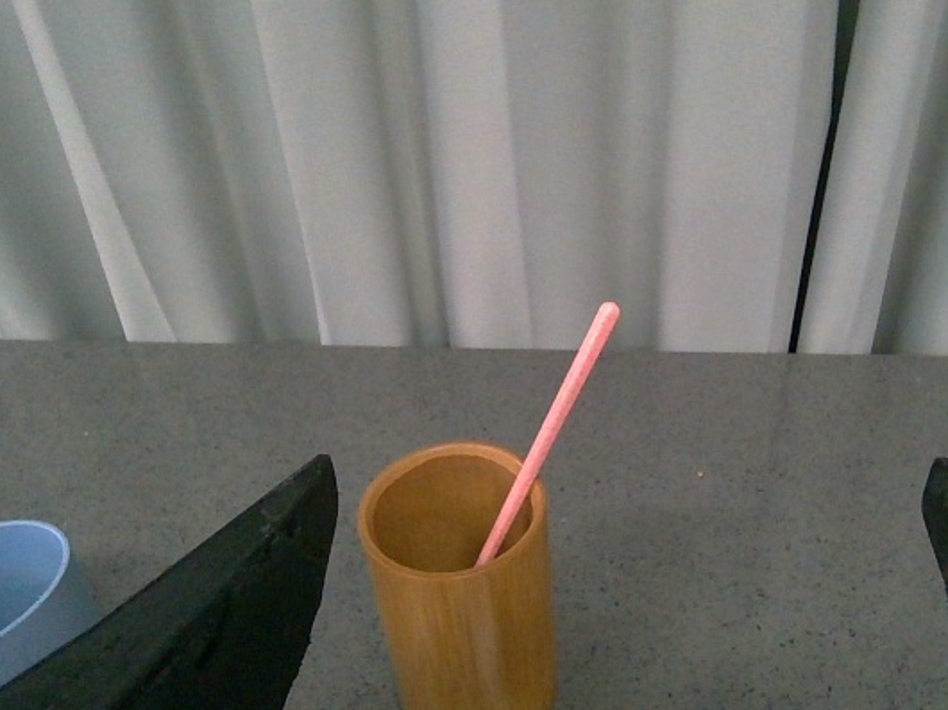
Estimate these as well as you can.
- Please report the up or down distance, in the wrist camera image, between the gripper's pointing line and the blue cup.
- down 19.8 cm
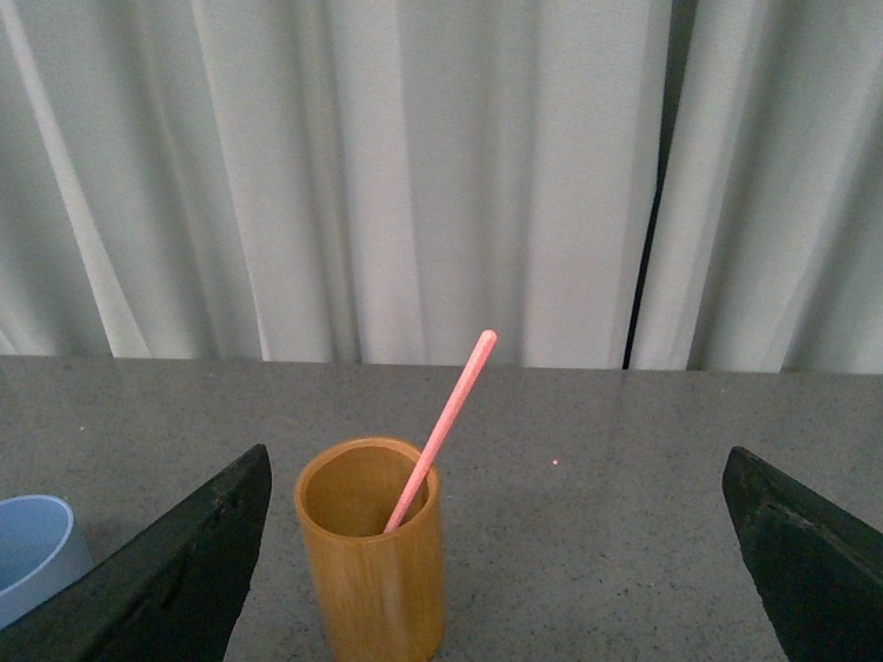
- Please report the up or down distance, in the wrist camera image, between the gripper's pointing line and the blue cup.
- down 19.3 cm
